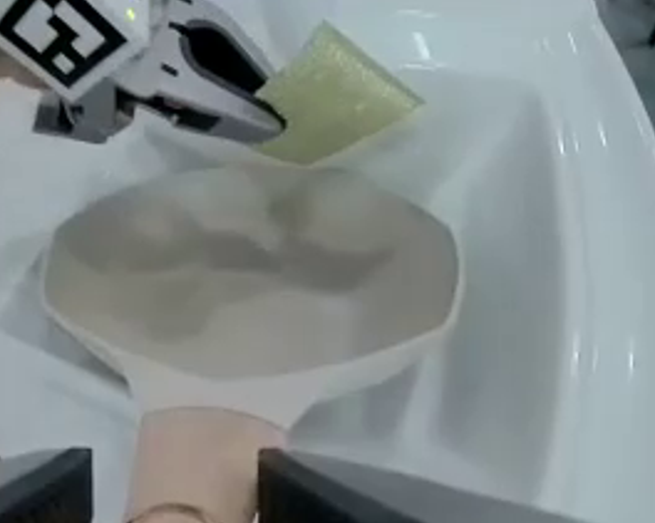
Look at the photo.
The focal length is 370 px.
> How far back from the lens is the scrubber at x=336, y=97?
Somewhere near 244 mm.
> Of pixel x=231, y=162 and pixel x=48, y=348, which is a longer way from the camera?
Pixel x=231, y=162 is deeper.
> What's the camera's distance to pixel x=45, y=11?
It's about 115 mm away.
> What is the distance between pixel x=45, y=11 and the scrubber at x=336, y=97, measured point to point?
I'd say 177 mm.
> What depth would a depth sensor at the camera report for pixel x=70, y=368?
Depth: 203 mm.
> Can you tell how far pixel x=378, y=97 is from the camera?
I'd say 245 mm.
